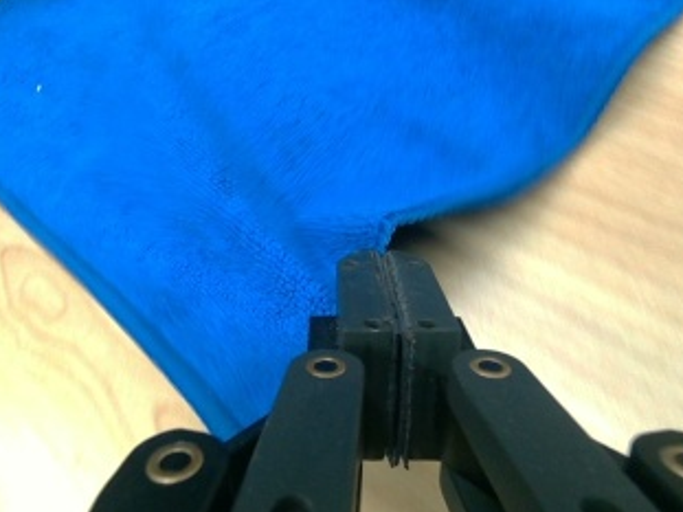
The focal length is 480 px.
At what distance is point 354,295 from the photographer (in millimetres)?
87

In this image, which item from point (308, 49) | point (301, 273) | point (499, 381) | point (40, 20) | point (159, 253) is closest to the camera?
point (499, 381)

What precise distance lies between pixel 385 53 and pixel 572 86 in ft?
0.217

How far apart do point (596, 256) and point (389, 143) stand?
2.73 inches

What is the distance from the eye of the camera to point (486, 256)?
13.5cm

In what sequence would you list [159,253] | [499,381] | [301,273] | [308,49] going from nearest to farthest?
[499,381]
[301,273]
[159,253]
[308,49]

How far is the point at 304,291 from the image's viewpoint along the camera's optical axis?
12.9 cm

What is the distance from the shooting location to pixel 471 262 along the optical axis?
135 millimetres

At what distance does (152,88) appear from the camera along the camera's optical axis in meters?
0.194

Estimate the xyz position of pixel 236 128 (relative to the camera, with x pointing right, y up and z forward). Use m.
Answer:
(-0.038, 0.046, 0.173)

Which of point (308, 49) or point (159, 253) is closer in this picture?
point (159, 253)

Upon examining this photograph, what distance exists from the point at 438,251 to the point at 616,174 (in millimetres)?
56

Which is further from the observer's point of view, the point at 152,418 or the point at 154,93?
the point at 154,93

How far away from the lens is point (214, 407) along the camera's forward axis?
0.116 meters

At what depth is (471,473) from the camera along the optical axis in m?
0.067

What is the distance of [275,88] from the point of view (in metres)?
0.177

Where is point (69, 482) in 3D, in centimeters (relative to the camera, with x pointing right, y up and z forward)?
(-7.8, -6.5, 13.4)

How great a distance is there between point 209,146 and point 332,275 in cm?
7.9

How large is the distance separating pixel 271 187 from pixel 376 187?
0.036 meters

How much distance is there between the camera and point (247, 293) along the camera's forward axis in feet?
0.450

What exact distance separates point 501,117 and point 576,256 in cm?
4.7

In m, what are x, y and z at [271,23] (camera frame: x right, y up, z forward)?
(-0.029, 0.095, 0.193)
